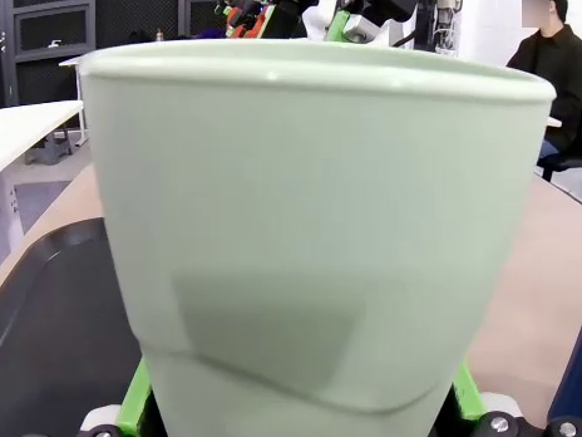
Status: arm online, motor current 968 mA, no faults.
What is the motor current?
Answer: 968 mA
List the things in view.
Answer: cup, black tray, tables, seated person, gripper
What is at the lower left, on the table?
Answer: a black tray
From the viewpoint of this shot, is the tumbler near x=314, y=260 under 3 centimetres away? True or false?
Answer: false
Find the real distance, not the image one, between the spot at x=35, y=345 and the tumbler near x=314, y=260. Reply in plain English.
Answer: Going straight from the spot at x=35, y=345 to the tumbler near x=314, y=260 covers 23.7 centimetres.
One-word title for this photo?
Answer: Cup
